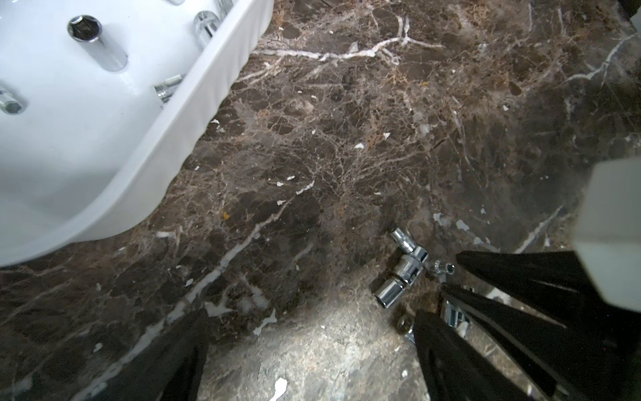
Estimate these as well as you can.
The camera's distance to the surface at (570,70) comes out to 27 cm.
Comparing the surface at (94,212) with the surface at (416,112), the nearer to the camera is the surface at (94,212).
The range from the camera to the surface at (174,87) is 15 cm.
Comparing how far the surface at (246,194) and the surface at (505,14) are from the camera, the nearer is the surface at (246,194).
